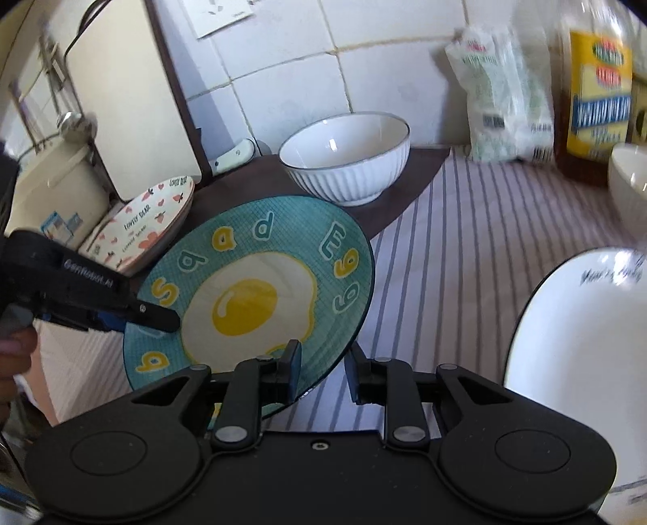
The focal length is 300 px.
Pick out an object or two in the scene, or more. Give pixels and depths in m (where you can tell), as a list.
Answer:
- bag (505, 93): 0.205 m
- cutting board (134, 93): 0.317 m
- small white bowl (626, 177)
- oil bottle (598, 89)

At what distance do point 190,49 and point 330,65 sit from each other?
19.6 centimetres

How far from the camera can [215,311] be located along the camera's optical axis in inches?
8.10

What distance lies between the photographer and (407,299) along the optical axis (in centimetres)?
19.5

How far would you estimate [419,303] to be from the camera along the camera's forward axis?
19.0 cm

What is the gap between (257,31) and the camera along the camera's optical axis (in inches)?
10.22

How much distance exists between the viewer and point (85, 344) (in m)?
0.271

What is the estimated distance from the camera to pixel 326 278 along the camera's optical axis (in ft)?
0.621

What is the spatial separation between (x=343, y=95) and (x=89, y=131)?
0.463 m

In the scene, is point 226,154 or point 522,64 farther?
point 226,154

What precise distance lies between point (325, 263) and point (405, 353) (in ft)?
0.250

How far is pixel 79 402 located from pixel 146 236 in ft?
0.746

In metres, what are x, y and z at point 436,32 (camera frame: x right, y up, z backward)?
(0.121, 0.250, -0.212)

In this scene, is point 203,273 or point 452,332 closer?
point 452,332

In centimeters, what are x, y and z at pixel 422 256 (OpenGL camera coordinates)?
(7.8, 1.6, -21.3)

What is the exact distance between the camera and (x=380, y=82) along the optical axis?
11.04 inches

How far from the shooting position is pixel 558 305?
13.2 cm

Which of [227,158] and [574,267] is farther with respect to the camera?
[227,158]
